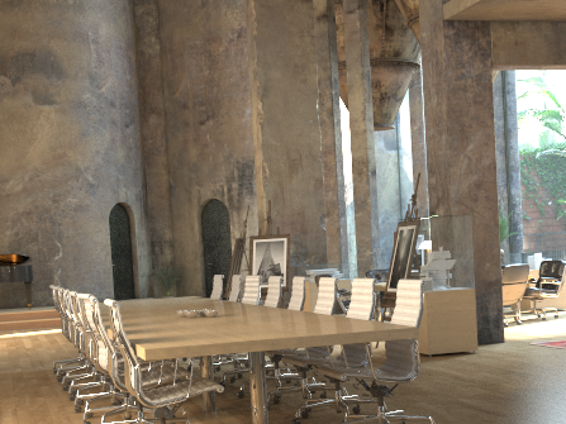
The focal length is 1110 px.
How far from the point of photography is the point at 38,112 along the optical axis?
2530 cm

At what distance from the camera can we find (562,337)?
1353cm

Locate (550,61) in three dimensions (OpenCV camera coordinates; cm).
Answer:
(325, -182, 1360)

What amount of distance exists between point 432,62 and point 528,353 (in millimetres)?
3862

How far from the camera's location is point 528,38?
1354 cm

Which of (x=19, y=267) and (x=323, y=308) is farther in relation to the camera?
(x=19, y=267)

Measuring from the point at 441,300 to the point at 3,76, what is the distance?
51.7ft

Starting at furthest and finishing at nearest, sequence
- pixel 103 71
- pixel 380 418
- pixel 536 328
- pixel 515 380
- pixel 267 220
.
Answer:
pixel 103 71, pixel 267 220, pixel 536 328, pixel 515 380, pixel 380 418

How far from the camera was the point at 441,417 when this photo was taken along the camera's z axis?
309 inches

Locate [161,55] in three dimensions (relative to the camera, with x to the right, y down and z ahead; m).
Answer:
(-2.95, -3.80, 27.98)

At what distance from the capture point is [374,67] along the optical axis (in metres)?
22.2

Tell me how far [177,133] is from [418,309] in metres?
21.0

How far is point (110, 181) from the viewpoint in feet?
85.5

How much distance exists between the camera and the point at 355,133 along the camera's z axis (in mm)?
19475

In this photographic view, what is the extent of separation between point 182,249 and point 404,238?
2511 cm

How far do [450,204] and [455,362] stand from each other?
2.48 m

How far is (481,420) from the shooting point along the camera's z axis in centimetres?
756

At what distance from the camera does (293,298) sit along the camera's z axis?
992cm

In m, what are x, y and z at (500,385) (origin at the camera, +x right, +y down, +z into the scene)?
(1.87, 1.48, 9.37)

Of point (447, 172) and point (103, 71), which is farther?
point (103, 71)

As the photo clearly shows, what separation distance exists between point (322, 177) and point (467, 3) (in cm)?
781

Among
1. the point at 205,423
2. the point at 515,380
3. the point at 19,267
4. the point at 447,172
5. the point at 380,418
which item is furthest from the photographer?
the point at 19,267

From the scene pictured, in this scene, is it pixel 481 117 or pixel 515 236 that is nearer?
pixel 481 117
